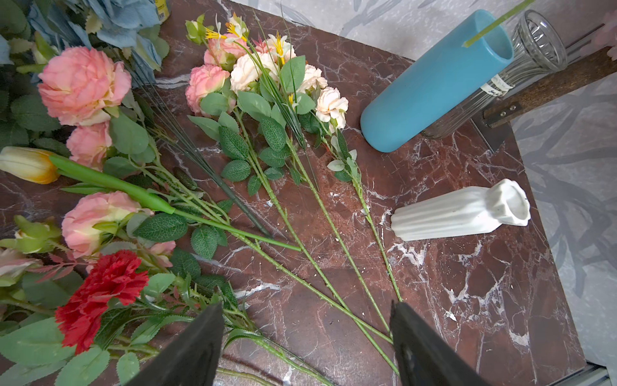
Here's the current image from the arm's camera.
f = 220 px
Quick one: depth of pixel (x=325, y=369)? A rough figure will do. Say it as you would aloud. Three hundred two millimetres
What's the distance to pixel (x=413, y=43) from the camera position? A rough figure will do. Say it as you would aloud. Five hundred forty-one millimetres
closest to cam between pixel (x=343, y=357) and pixel (x=94, y=349)? Pixel (x=94, y=349)
Range to pixel (x=470, y=354)? A rough figure will do. Say it as you would aloud. Three hundred ninety-three millimetres
what is distance of pixel (x=537, y=290) to the camera
A rough figure will do. Say it as you would aloud. Five hundred four millimetres
